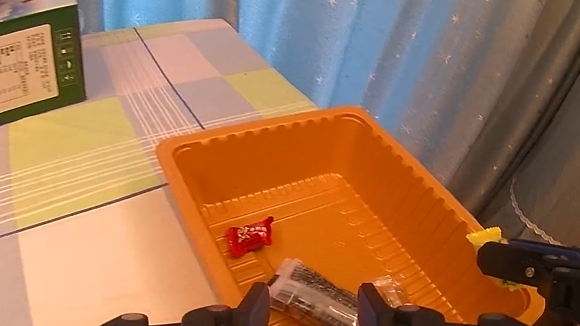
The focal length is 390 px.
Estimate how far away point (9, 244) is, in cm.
25.9
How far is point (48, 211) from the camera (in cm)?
29.4
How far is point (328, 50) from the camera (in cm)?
81.5
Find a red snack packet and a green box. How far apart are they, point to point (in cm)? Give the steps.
Red snack packet: at (248, 237), depth ≈ 31.3 cm
Green box: at (9, 63), depth ≈ 31.2 cm
Gap in the image plane ≈ 33.8 cm
Depth gap = 31.3 − 31.2 = 0.1 cm
Distance = √(gap in the image plane² + depth gap²) = √(33.8² + 0.1²) = 33.8 cm
